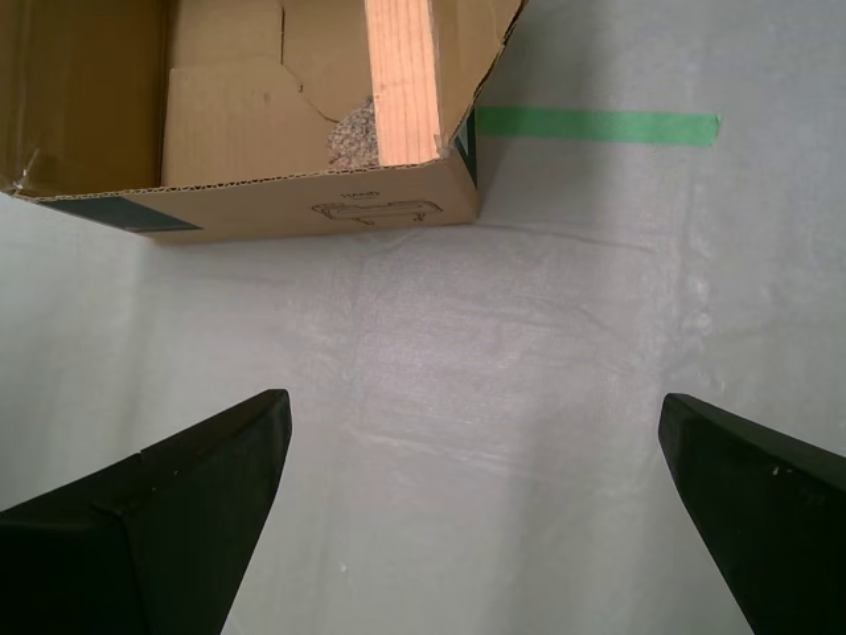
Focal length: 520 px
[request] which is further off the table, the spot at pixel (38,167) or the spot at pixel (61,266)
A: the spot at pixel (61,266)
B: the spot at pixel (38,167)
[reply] B
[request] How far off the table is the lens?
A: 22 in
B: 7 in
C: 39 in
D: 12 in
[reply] D
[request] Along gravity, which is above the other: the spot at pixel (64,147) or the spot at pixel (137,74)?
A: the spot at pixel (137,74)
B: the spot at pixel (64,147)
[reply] B
